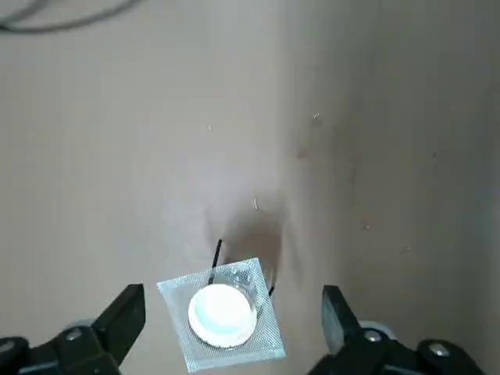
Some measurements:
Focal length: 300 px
The white disc: still ahead of the fingertips after they advance 44 cm in the direction they face?
a. No
b. Yes
a
Give me the in-plane correction for aiming the gripper at the white disc.
a. left by 2.8 cm and down by 12.2 cm
b. right by 2.8 cm and down by 12.2 cm
c. right by 2.8 cm and up by 12.2 cm
d. left by 2.8 cm and up by 12.2 cm
a
